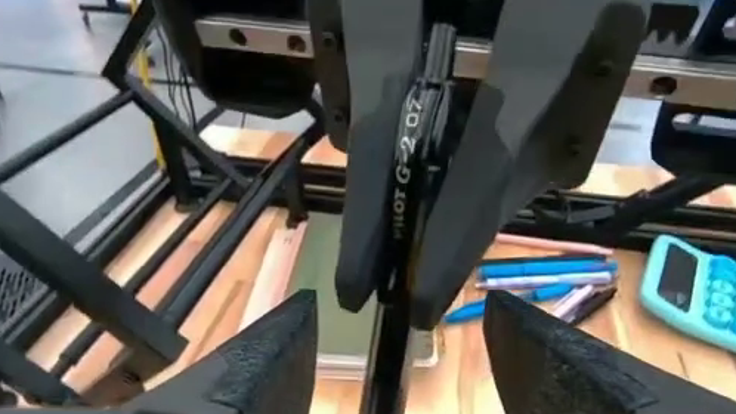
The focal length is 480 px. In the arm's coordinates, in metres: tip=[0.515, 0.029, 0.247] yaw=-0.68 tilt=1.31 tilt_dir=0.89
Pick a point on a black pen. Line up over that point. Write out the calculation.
Black pen: pixel (393, 240)
Where the gripper would land: (405, 312)
Offset right in the image ≈ -0.003 m
Offset up in the image ≈ -0.001 m
Image right, in the arm's axes = (cos(yaw), sin(yaw)) = (cos(-0.68), sin(-0.68)) = (0.778, -0.629)
Image up, in the arm's axes = (-sin(yaw), cos(yaw)) = (0.629, 0.778)
Move = offset right × image right + offset up × image up = -0.003 × (0.778, -0.629) + (-0.001) × (0.629, 0.778) = (-0.003, 0.001) m
New position = tip + move = (0.515, 0.029) + (-0.003, 0.001) = (0.512, 0.030) m
Distance to move = √((-0.003)² + 0.001²) = 0.003 m
Lined up before the move (within 0.02 m)? 0.003 < 0.02, so yes
